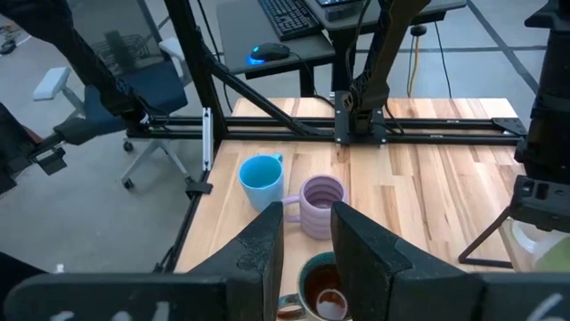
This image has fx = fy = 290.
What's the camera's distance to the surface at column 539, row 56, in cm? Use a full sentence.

The surface at column 539, row 56 sits 238.9 cm from the camera.

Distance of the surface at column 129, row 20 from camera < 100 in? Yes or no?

Yes.

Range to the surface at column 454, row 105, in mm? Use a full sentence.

From the lens, the surface at column 454, row 105 is about 787 mm away.

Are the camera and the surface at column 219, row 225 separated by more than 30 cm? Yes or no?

Yes.

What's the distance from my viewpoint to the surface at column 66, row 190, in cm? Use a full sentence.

In this image, the depth of the surface at column 66, row 190 is roughly 181.8 cm.

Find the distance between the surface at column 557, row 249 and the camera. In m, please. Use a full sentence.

The surface at column 557, row 249 is at a depth of 0.331 m.

